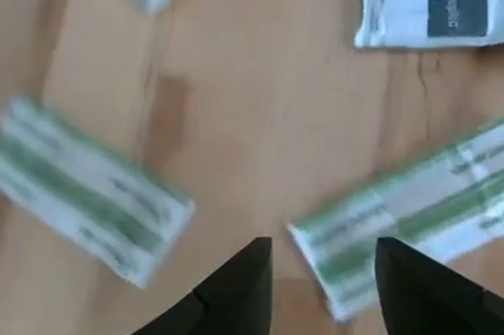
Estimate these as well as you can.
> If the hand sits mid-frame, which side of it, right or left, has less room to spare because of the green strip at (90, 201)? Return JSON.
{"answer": "left"}
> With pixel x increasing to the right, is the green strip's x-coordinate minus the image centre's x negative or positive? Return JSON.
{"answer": "negative"}
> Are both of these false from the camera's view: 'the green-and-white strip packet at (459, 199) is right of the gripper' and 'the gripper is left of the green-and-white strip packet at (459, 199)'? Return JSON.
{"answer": "no"}
